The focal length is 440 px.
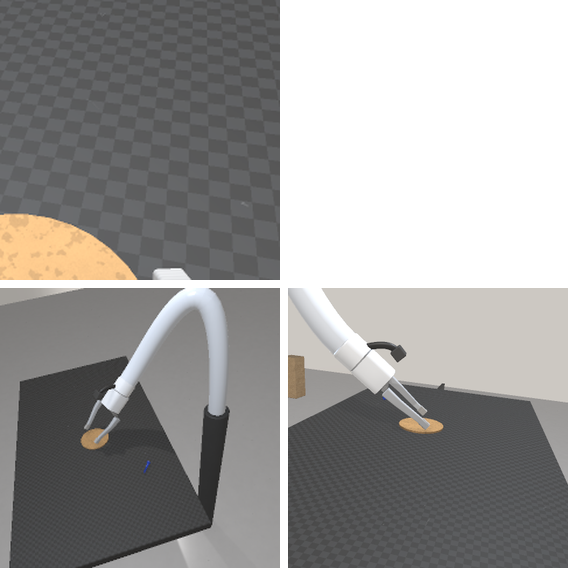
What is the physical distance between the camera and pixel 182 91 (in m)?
0.232

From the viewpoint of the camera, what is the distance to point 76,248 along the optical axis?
158 millimetres

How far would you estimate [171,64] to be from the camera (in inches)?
9.75

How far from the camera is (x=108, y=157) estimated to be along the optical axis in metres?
0.196

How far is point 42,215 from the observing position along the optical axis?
17.0 cm

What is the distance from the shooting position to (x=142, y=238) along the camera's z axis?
169mm

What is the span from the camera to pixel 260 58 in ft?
0.847

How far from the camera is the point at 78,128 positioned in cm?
20.6

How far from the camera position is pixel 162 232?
17.2 centimetres
